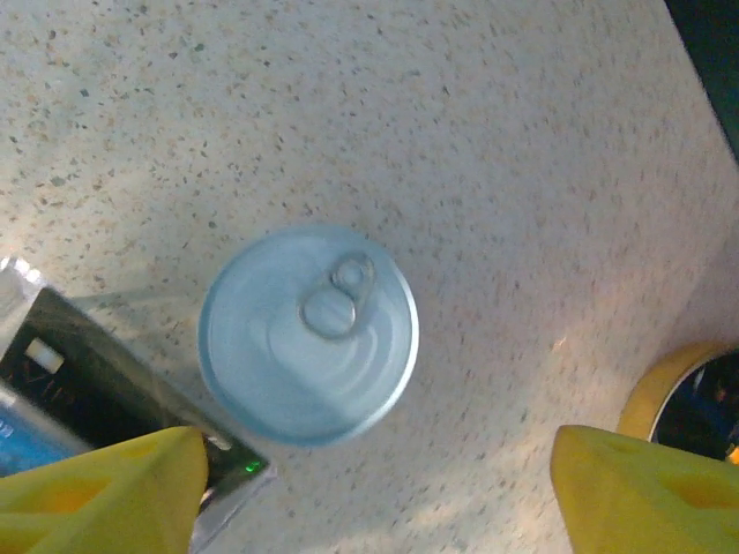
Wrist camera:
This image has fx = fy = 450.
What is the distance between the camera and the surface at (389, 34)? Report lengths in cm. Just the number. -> 23
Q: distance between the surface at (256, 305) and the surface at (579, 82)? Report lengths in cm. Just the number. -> 23
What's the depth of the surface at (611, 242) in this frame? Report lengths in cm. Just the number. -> 26
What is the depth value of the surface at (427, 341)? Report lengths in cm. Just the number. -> 23
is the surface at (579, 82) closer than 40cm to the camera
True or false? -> true
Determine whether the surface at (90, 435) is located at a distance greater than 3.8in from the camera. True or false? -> true
